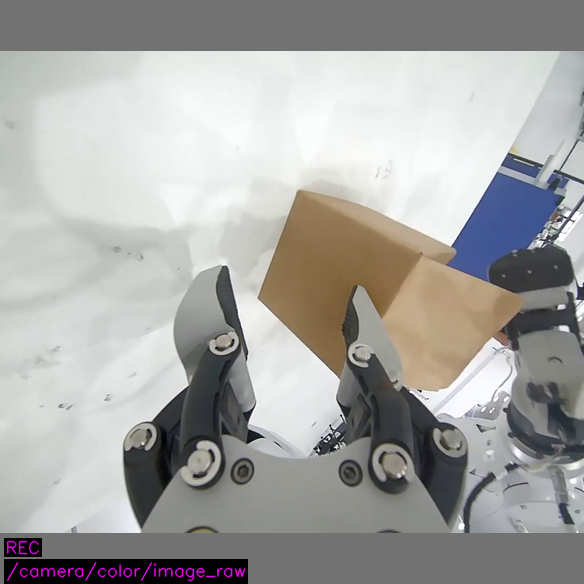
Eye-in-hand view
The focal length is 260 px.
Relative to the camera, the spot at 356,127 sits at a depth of 15 cm.
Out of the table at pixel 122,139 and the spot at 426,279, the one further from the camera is the spot at 426,279.
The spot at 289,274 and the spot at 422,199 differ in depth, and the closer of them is the spot at 289,274.
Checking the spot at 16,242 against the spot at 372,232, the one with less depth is the spot at 16,242.
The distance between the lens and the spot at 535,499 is 21 cm.
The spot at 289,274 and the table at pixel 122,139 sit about 11 cm from each other.
